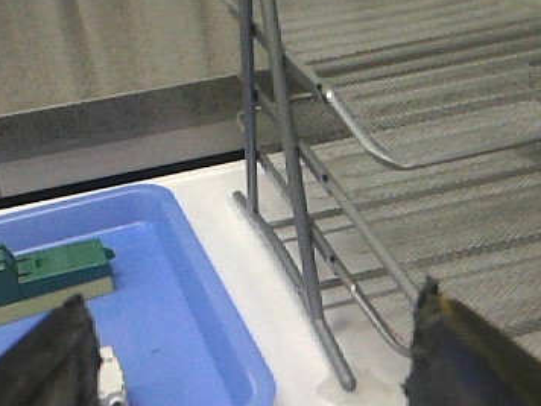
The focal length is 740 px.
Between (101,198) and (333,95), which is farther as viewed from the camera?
(101,198)

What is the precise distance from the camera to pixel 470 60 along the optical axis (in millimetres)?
527

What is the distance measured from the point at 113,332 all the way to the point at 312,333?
0.144 metres

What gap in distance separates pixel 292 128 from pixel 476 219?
0.674ft

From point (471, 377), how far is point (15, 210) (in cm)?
61.6

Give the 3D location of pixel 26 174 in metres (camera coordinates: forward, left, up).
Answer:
(0.732, 0.241, 0.029)

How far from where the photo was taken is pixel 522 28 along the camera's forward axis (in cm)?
57.2

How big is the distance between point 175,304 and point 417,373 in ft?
1.536

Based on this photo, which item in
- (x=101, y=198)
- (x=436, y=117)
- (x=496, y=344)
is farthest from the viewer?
(x=101, y=198)

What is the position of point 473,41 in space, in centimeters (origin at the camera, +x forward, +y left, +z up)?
(55.6, -15.1, 12.0)

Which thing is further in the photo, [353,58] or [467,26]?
[467,26]

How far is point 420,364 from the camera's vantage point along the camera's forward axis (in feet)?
0.355

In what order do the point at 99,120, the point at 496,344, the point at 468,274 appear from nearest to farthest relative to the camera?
the point at 496,344, the point at 468,274, the point at 99,120

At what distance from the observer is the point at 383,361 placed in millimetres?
498

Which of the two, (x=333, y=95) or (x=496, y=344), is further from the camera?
(x=333, y=95)

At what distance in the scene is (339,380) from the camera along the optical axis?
476 mm

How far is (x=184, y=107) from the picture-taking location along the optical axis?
2.439 feet

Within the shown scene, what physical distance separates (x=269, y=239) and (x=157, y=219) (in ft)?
0.382

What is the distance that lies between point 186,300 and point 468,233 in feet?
0.738

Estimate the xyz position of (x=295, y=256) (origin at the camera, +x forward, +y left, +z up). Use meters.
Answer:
(0.604, -0.020, -0.043)

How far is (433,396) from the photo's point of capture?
10.4cm

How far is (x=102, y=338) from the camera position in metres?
0.539

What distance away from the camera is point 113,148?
0.745 metres
